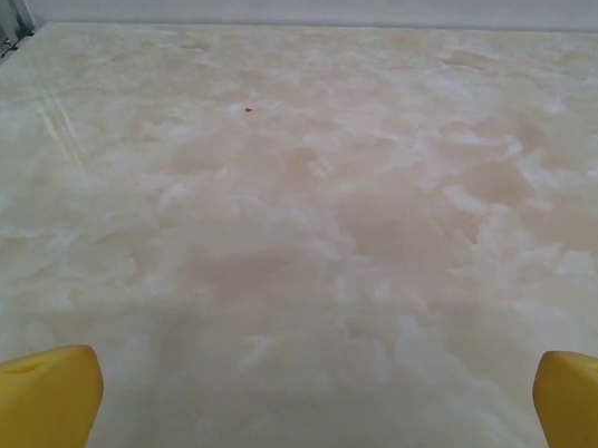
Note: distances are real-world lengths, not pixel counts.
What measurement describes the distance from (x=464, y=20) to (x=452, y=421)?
378 millimetres

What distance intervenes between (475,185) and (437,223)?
3.9 cm

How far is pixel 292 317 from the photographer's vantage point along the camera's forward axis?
18.8cm

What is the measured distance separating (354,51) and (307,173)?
153 mm

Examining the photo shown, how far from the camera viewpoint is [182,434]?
0.157 m

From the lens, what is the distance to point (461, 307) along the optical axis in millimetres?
188

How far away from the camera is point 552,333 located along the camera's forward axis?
179 mm

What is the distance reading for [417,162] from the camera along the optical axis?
0.833 feet

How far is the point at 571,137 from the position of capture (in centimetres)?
26.8

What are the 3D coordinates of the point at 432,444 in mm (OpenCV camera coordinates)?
(46, 77, 152)

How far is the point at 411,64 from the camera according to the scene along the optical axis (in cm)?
33.2

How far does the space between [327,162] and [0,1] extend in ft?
1.226

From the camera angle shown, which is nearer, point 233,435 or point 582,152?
point 233,435

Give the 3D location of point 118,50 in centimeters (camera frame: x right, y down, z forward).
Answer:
(-14.7, -14.2, 35.8)

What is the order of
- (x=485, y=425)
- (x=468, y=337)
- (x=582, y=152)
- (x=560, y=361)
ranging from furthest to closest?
(x=582, y=152), (x=468, y=337), (x=485, y=425), (x=560, y=361)

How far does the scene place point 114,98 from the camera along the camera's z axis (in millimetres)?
308

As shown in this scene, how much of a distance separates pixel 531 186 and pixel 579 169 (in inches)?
1.43

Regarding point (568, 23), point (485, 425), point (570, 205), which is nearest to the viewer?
point (485, 425)

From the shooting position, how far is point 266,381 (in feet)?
0.555

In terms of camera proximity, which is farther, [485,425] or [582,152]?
[582,152]

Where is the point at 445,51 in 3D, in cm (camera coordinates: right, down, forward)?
(11.9, -13.9, 34.6)

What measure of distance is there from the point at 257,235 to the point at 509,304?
0.394ft

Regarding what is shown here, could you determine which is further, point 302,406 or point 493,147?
point 493,147
